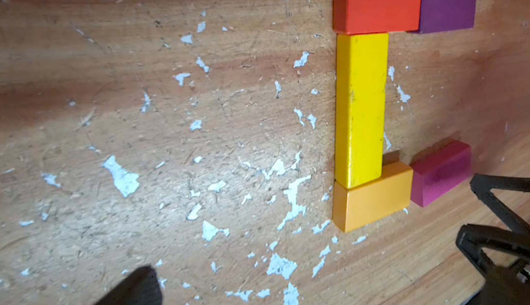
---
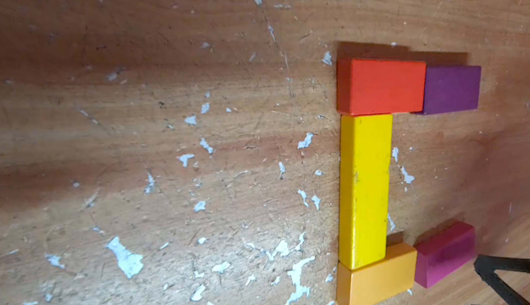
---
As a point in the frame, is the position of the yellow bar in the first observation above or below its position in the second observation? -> above
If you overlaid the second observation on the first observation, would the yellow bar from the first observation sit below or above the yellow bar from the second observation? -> above
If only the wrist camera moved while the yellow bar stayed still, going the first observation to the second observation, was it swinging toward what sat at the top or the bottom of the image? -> the top
